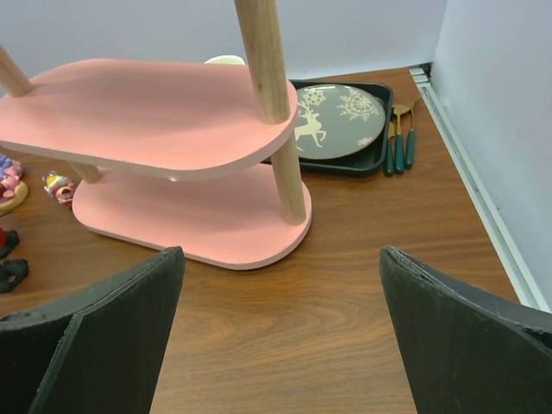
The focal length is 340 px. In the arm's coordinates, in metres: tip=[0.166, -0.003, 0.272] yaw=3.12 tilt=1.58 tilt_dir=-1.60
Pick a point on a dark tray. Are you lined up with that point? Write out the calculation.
Dark tray: pixel (345, 166)
Where the gripper would land, going straight down: (320, 393)
Offset right in the image ≈ 0.062 m
Offset up in the image ≈ 0.316 m
Image right, in the arm's axes = (cos(yaw), sin(yaw)) = (cos(3.12), sin(3.12)) = (-1.000, 0.022)
Image up, in the arm's axes = (-sin(yaw), cos(yaw)) = (-0.022, -1.000)
Move = offset right · image right + offset up · image up = 0.062 · (-1.000, 0.022) + 0.316 · (-0.022, -1.000) = (-0.069, -0.315) m
New position = tip + move = (0.166, -0.003) + (-0.069, -0.315) = (0.097, -0.318) m
Distance to move = √((-0.069)² + (-0.315)²) = 0.322 m
Lined up (within 0.02 m)? 0.322 ≥ 0.02, so no
